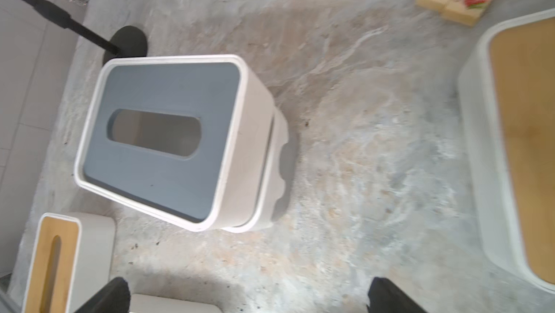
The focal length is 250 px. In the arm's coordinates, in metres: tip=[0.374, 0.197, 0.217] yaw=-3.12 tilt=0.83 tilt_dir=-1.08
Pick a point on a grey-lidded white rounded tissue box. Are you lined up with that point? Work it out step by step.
Grey-lidded white rounded tissue box: pixel (188, 150)
Going straight down, the gripper lands at: (332, 242)
Error right in the picture ≈ -0.084 m
Error up in the picture ≈ 0.072 m
Picture right, in the arm's axes = (cos(yaw), sin(yaw)) = (cos(-3.12), sin(-3.12)) = (-1.000, -0.022)
Picture up, in the arm's axes = (-sin(yaw), cos(yaw)) = (0.022, -1.000)
Move = error right × picture right + error up × picture up = -0.084 × (-1.000, -0.022) + 0.072 × (0.022, -1.000) = (0.086, -0.070) m
New position = tip + move = (0.374, 0.197) + (0.086, -0.070) = (0.460, 0.127) m
Length of the move = √(0.086² + (-0.070)²) = 0.111 m
Lined up (within 0.02 m)? 0.111 ≥ 0.02, so no
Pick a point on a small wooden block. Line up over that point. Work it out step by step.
Small wooden block: pixel (456, 13)
Going straight down, the gripper lands at: (332, 242)
Error right in the picture ≈ 0.140 m
Error up in the picture ≈ 0.214 m
Picture right, in the arm's axes = (cos(yaw), sin(yaw)) = (cos(-3.12), sin(-3.12)) = (-1.000, -0.022)
Picture up, in the arm's axes = (-sin(yaw), cos(yaw)) = (0.022, -1.000)
Move = error right × picture right + error up × picture up = 0.140 × (-1.000, -0.022) + 0.214 × (0.022, -1.000) = (-0.135, -0.217) m
New position = tip + move = (0.374, 0.197) + (-0.135, -0.217) = (0.239, -0.020) m
Length of the move = √((-0.135)² + (-0.217)²) = 0.256 m
Already lined up (within 0.02 m)? 0.256 ≥ 0.02, so no
